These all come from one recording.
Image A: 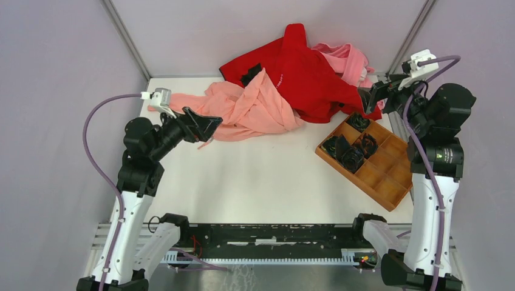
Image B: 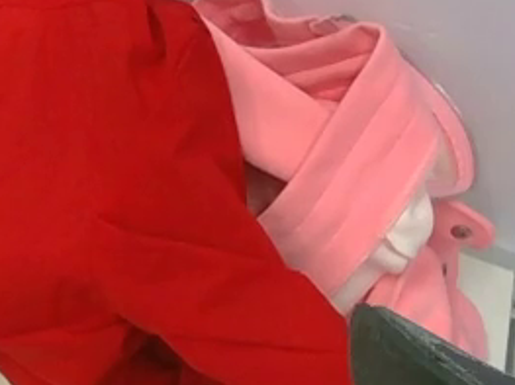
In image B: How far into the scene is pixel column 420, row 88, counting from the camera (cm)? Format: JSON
{"result_cm": 57.4}
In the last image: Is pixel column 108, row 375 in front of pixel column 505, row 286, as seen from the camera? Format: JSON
{"result": true}
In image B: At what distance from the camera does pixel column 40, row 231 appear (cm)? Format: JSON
{"result_cm": 49.5}
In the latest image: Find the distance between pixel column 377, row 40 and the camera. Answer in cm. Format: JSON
{"result_cm": 57.9}
